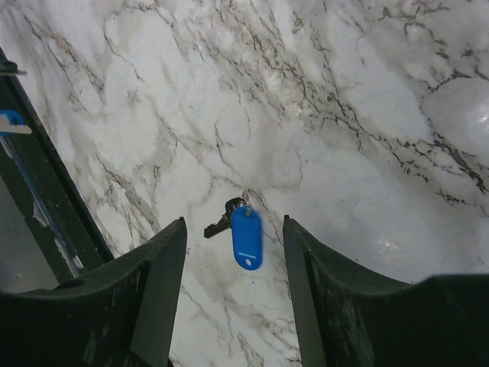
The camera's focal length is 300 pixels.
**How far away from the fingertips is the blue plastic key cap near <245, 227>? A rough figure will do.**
I'd put it at 56mm.

